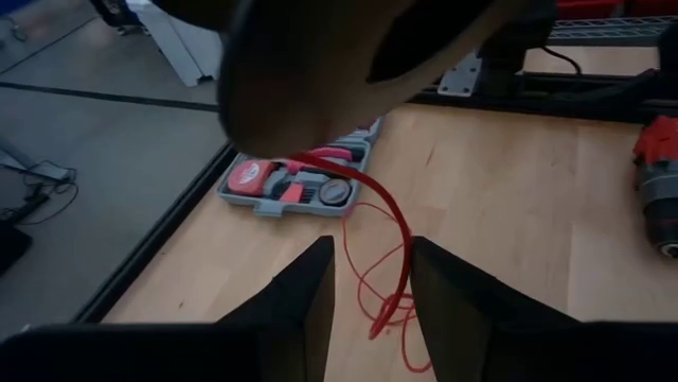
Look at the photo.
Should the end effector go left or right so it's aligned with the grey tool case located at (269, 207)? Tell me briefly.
The grey tool case? left.
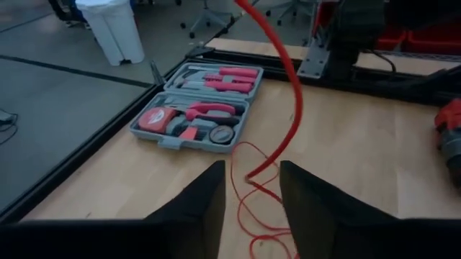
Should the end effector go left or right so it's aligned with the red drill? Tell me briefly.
The red drill? right.
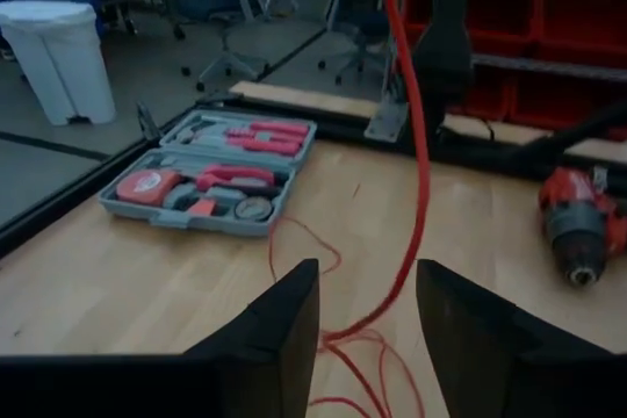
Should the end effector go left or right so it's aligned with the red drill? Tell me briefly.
The red drill? right.
